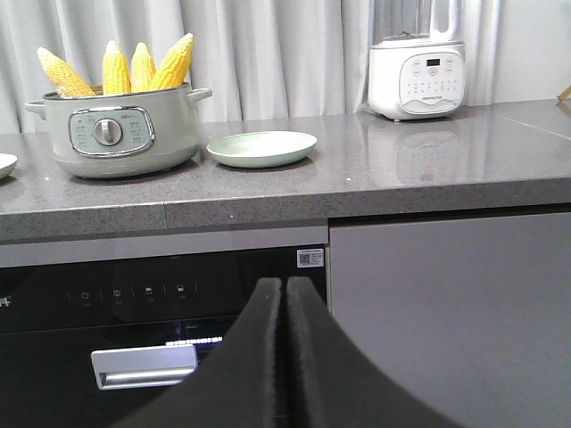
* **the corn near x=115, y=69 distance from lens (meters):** 0.817
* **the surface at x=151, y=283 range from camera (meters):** 0.667
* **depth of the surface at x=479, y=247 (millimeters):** 663
